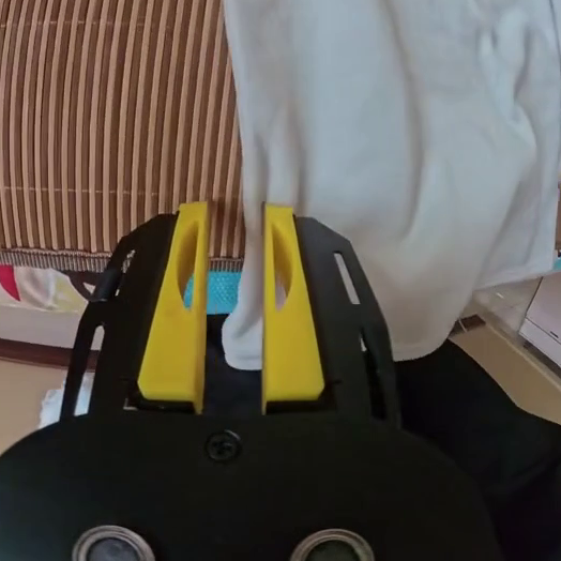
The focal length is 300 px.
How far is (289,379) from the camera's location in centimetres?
7.2

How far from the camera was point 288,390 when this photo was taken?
0.231 feet

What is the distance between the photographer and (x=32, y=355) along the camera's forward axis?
45.08 inches

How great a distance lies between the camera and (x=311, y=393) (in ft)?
0.23

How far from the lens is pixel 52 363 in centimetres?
117.5
